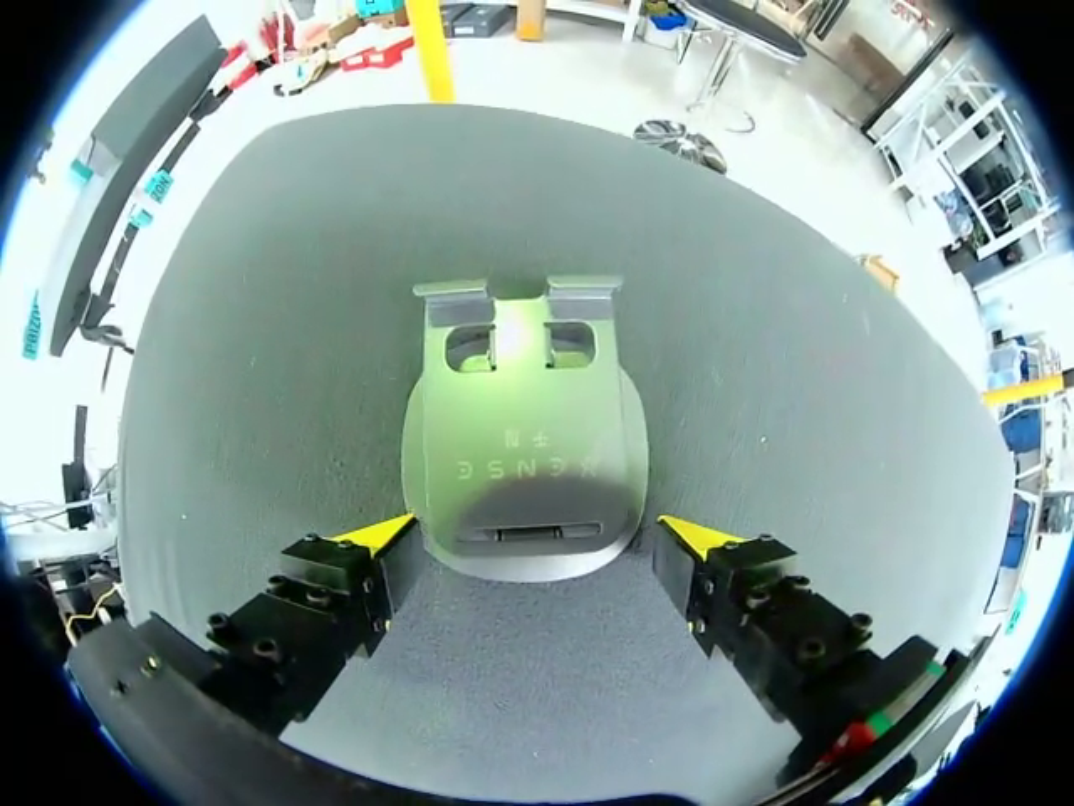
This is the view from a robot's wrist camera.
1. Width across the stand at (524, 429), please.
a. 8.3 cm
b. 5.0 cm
a
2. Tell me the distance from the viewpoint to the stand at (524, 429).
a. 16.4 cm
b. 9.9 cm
b
